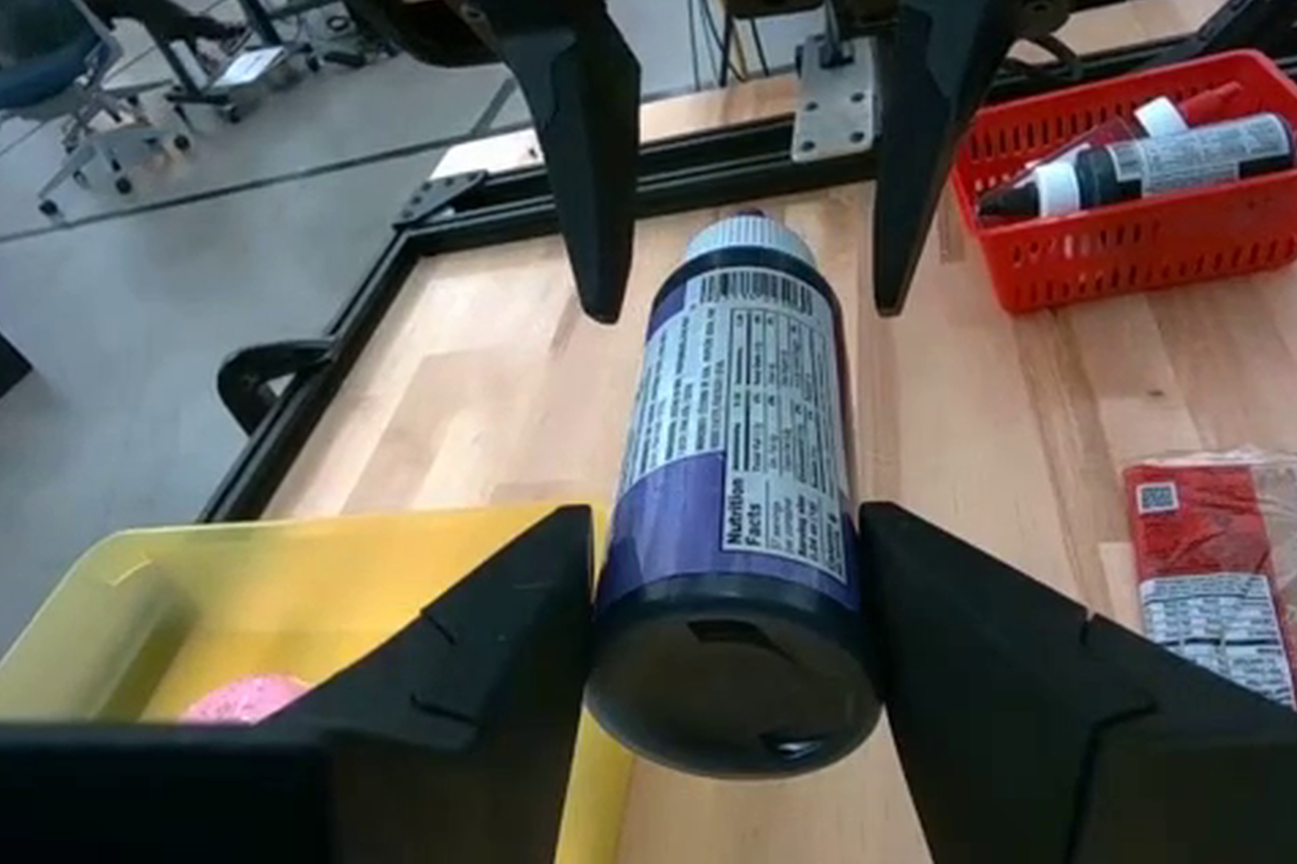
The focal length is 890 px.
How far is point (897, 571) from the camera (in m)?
0.090
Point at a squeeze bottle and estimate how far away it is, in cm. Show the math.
Position in the image: (731, 497)
Endpoints: (613, 510), (851, 485)
Apparent size = √((851 − 613)² + (510 − 485)²) = 239 px
Physical size ≈ 2.9 cm
Distance from the camera = focal length × physical size / apparent size = 890 × 2.9 / 239 = 10.8 cm
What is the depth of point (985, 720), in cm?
7.3
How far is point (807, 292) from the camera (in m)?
0.136
